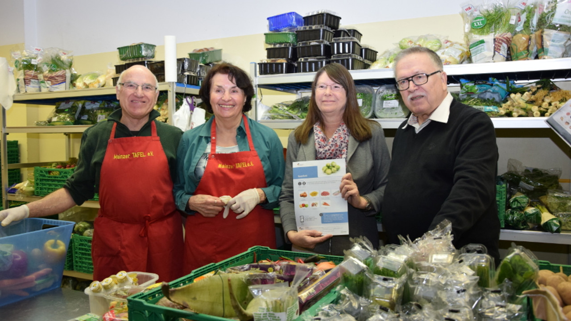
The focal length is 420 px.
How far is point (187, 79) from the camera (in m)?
3.648
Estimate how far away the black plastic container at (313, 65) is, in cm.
319.9
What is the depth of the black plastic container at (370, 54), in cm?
322.1
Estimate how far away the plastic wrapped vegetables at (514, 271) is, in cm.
110.7
